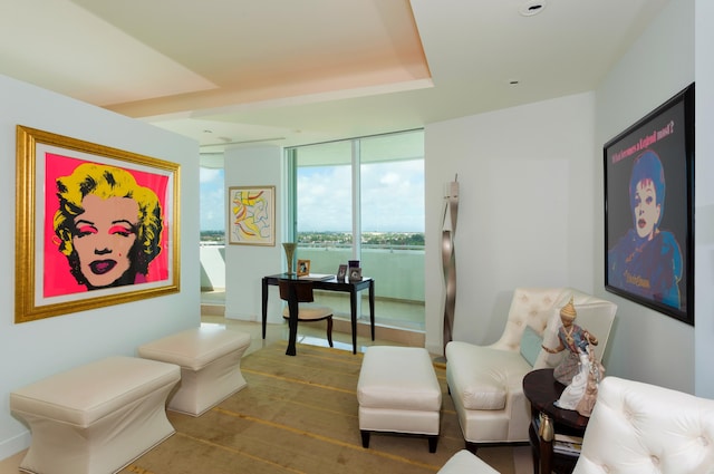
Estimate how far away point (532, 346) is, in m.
2.348
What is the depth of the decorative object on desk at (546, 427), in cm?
151.1
